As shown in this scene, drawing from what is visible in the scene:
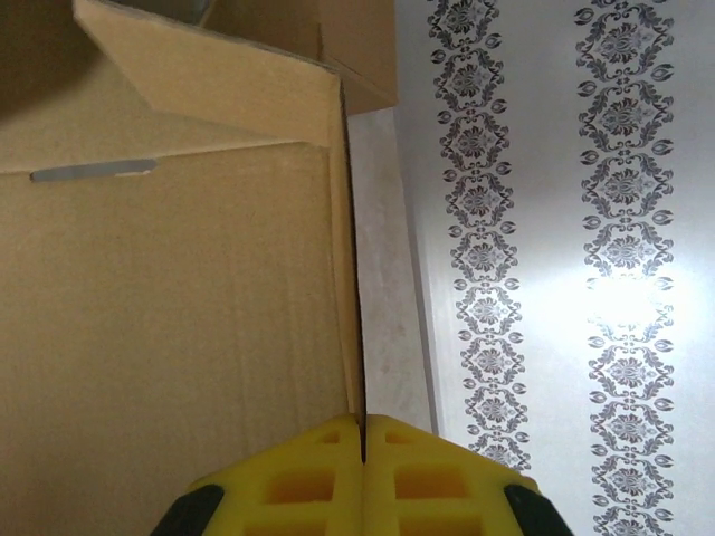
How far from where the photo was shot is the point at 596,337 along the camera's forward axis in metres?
0.429

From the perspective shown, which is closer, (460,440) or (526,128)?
(526,128)

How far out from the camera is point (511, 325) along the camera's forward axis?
18.48 inches

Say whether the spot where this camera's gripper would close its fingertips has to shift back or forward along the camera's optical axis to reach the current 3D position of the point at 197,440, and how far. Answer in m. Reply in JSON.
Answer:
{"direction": "forward", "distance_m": 0.038}

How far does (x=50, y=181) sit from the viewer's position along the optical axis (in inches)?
5.70

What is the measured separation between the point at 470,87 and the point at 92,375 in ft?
1.364

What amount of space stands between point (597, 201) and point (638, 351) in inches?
5.82

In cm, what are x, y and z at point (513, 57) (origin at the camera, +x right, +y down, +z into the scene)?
(14.6, -20.2, 40.9)

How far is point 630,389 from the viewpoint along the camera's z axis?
424mm

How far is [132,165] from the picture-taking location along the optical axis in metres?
0.138

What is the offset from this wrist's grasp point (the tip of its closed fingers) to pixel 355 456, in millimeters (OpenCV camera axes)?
(-1, -5, -21)

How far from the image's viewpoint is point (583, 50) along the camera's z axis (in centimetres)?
38.0

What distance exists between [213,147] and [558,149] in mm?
369

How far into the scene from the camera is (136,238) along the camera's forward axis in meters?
0.138

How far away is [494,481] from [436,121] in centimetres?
44.2

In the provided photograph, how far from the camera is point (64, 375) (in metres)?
0.141

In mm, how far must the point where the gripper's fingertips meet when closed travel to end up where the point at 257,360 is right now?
46

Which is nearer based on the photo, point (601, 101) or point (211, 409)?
point (211, 409)

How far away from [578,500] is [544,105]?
41.7 centimetres

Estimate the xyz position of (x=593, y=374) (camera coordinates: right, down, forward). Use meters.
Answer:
(0.237, 0.102, 0.438)

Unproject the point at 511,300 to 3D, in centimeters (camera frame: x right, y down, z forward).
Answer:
(16.2, 3.0, 46.3)

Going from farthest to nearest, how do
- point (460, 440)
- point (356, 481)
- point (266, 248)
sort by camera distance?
1. point (460, 440)
2. point (266, 248)
3. point (356, 481)

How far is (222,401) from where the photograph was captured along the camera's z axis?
13.0 cm

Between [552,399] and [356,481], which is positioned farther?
[552,399]

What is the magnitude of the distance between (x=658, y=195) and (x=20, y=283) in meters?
0.446

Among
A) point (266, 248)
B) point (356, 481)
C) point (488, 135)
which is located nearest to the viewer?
point (356, 481)

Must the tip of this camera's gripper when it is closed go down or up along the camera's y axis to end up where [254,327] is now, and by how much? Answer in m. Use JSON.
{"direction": "up", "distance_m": 0.019}
